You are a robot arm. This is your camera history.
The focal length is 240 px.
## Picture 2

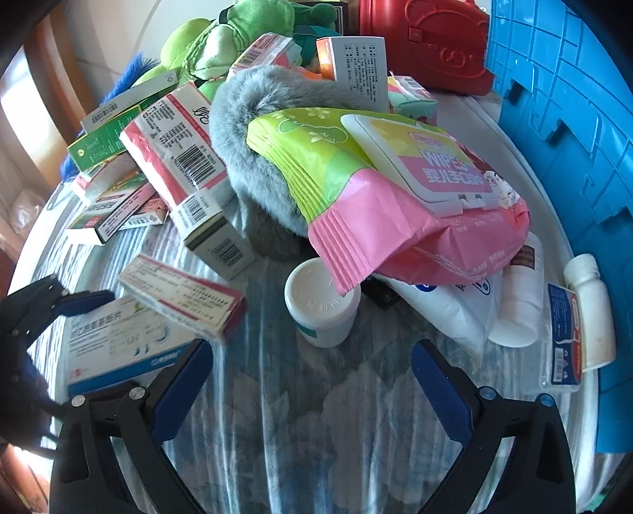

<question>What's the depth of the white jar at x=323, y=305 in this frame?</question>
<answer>10.2 centimeters</answer>
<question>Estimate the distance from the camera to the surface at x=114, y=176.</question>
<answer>22.3 centimeters</answer>
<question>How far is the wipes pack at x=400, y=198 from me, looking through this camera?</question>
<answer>5.5 centimeters</answer>
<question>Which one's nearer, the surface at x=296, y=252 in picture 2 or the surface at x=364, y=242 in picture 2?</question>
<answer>the surface at x=364, y=242 in picture 2</answer>
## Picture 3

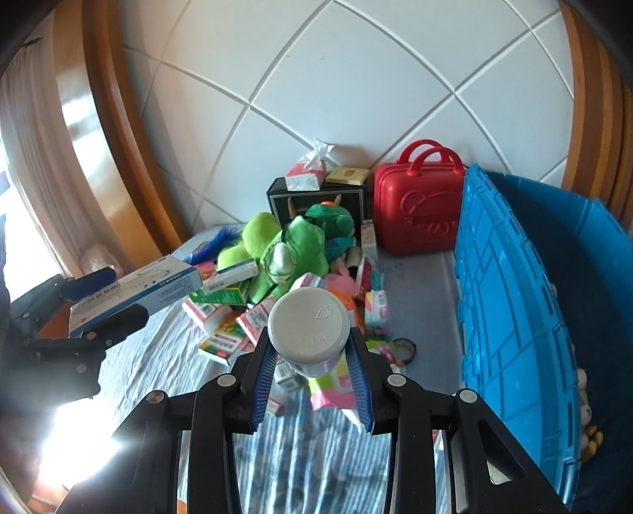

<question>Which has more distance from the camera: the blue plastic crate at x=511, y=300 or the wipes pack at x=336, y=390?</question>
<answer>the wipes pack</answer>
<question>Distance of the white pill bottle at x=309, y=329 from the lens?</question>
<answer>9.7 centimeters</answer>
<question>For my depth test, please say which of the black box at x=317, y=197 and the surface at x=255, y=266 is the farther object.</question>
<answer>the black box at x=317, y=197</answer>
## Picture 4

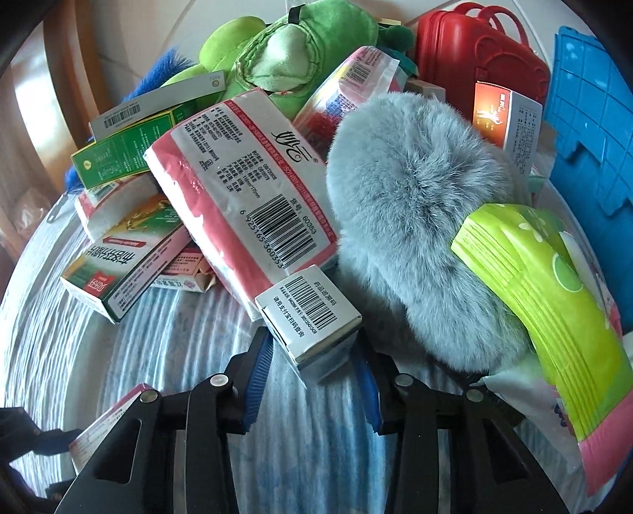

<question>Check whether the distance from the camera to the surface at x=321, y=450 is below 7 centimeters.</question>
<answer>no</answer>
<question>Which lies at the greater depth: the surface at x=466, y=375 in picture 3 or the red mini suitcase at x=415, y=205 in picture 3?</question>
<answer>the red mini suitcase at x=415, y=205 in picture 3</answer>
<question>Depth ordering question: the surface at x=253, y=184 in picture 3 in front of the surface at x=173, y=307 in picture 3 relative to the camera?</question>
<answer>no</answer>
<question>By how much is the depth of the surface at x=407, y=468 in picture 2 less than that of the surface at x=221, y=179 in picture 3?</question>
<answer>70.9 centimeters</answer>
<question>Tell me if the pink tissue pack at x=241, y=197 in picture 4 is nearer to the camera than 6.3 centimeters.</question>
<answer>no</answer>
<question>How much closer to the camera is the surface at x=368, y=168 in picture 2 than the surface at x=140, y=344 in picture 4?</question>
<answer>8.0 centimeters</answer>
